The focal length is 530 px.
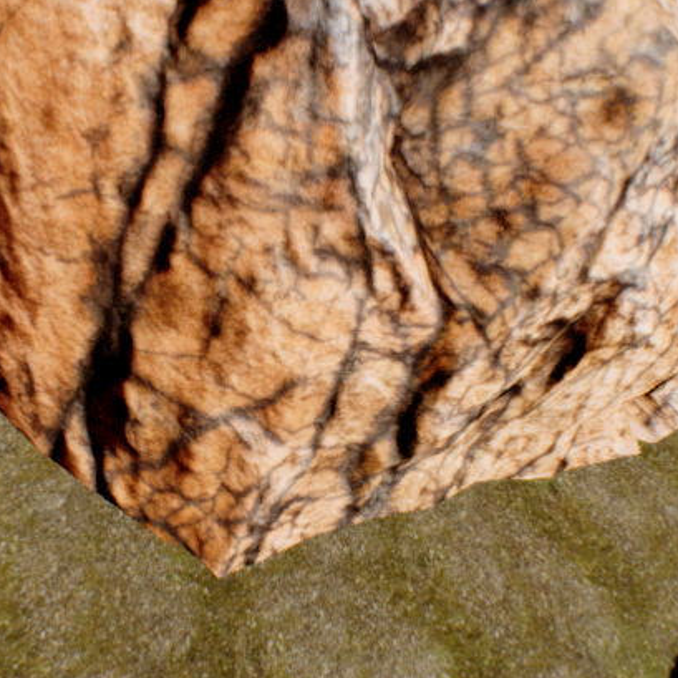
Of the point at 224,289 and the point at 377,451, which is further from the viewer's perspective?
the point at 377,451

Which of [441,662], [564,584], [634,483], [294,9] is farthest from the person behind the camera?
[634,483]

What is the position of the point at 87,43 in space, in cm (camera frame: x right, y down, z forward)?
(-296, -343, 598)

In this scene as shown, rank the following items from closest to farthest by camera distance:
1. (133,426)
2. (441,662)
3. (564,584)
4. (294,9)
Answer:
1. (294,9)
2. (133,426)
3. (441,662)
4. (564,584)

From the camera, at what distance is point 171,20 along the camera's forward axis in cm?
590

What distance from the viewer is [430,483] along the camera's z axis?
9177 millimetres

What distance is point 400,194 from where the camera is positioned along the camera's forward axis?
7000 millimetres

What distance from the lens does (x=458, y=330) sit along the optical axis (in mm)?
6919

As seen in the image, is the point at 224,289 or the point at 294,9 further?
the point at 224,289

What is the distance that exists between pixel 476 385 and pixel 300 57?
15.2 feet

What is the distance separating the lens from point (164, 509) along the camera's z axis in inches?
312

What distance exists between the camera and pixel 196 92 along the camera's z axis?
6015 mm

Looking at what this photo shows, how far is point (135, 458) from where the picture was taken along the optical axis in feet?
25.5

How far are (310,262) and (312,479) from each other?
11.2ft

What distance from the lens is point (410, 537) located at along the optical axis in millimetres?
9093

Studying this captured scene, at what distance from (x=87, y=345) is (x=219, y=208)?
2959 mm

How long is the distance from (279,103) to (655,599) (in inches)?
391

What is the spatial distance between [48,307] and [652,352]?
9143mm

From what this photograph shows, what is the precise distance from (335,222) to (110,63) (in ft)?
10.6

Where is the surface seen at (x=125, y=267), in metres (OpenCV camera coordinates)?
(-2.83, -0.92, 6.71)

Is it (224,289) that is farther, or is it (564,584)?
(564,584)

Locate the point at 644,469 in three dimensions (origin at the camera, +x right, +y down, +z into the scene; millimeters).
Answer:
(5860, 2580, 10980)

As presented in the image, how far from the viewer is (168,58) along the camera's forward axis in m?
5.99
